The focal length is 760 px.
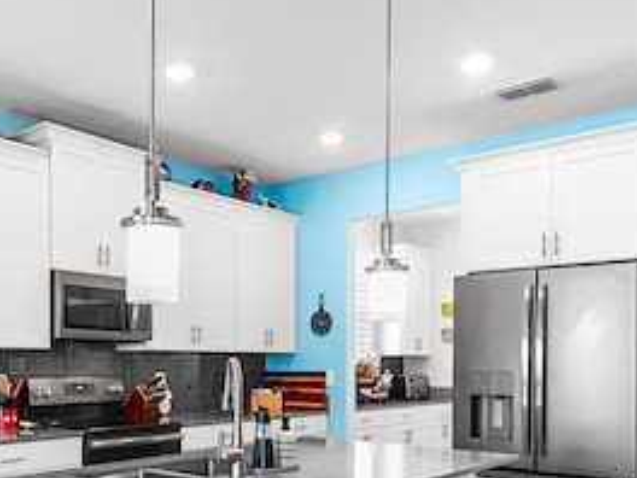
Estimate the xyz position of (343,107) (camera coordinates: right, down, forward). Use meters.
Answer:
(0.12, -0.73, 4.57)

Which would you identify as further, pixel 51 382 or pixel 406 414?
pixel 406 414

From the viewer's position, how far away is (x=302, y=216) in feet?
20.1

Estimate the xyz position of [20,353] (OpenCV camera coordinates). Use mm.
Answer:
(-1727, 657, 4131)

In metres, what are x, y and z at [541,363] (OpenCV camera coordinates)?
(1.16, 0.68, 4.23)

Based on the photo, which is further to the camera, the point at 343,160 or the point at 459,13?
the point at 343,160

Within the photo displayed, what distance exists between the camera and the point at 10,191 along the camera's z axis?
153 inches

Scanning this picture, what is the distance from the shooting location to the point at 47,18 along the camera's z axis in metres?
3.22

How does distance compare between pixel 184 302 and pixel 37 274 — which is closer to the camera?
pixel 37 274

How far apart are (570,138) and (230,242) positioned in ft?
7.36

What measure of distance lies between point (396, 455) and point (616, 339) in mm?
1680

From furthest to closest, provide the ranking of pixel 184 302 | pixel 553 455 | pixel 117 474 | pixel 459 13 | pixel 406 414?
pixel 406 414, pixel 184 302, pixel 553 455, pixel 459 13, pixel 117 474

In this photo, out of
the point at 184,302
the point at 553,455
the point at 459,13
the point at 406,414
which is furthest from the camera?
the point at 406,414

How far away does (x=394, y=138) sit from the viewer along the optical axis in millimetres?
5240

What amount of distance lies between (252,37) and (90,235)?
1.53m

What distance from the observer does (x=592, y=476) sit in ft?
13.2

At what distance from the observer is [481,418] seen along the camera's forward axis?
439 centimetres

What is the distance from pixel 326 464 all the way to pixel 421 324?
527 cm

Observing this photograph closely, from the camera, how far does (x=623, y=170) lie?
4.30 meters

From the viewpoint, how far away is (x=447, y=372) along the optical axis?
25.2ft

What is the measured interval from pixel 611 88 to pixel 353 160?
1.82 m

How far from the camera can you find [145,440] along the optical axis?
4.06m

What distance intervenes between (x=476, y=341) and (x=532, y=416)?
512 mm
